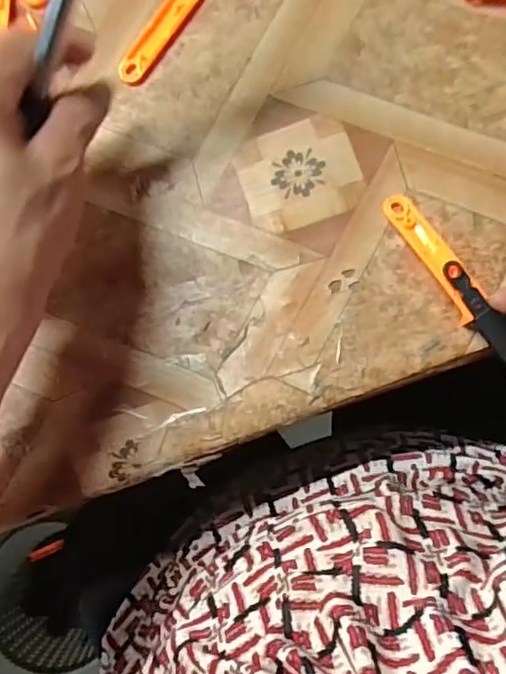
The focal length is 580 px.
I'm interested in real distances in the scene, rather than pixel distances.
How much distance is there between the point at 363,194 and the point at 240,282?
0.080 metres

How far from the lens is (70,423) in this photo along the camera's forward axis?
305mm

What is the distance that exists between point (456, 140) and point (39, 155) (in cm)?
21.1

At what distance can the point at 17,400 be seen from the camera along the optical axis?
0.308 metres

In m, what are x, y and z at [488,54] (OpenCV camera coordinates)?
(0.127, -0.153, 0.316)

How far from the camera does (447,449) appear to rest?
38.6 cm

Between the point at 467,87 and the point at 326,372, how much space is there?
0.564 feet

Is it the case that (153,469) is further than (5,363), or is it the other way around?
(153,469)

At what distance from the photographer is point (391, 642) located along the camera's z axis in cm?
22.4

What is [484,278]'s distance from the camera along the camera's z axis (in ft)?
0.985

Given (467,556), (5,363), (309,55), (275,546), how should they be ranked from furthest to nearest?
1. (309,55)
2. (275,546)
3. (467,556)
4. (5,363)

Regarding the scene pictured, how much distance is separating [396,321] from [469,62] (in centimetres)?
14.8

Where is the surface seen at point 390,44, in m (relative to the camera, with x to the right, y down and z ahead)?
(0.076, -0.161, 0.322)

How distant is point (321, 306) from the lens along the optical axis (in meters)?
0.304

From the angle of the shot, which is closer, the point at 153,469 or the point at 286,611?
the point at 286,611

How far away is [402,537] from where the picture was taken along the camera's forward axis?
0.270m

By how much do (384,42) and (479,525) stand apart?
264mm

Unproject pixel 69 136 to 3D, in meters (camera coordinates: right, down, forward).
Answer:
(-0.078, -0.085, 0.249)

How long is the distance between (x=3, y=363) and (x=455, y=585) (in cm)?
21.0

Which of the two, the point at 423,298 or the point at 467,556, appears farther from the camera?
the point at 423,298

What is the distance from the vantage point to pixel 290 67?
32.5 cm

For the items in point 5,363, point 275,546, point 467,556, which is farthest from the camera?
point 275,546

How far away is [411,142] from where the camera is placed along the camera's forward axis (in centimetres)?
31.4
